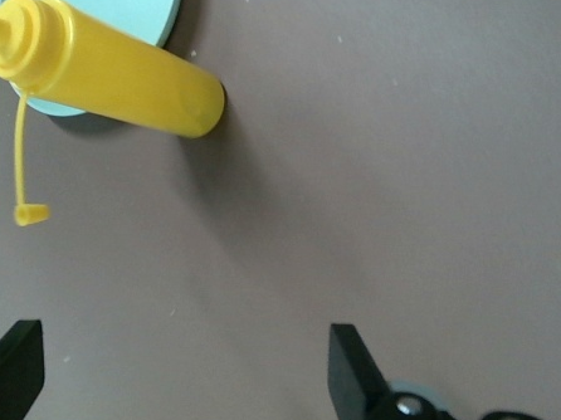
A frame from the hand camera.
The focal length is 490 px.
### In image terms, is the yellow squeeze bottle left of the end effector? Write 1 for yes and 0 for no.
1

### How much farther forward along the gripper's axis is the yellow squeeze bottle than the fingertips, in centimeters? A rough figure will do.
6

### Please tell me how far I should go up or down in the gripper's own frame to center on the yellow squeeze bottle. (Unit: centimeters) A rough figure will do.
10 up

